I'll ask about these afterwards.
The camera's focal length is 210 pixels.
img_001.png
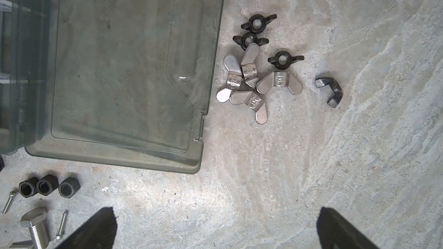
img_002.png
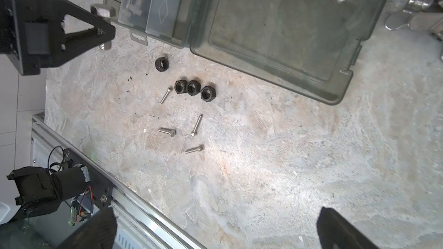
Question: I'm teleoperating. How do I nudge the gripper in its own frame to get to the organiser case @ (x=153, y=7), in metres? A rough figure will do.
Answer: 0.09 meters to the left, 0.06 meters up and 0.27 meters forward

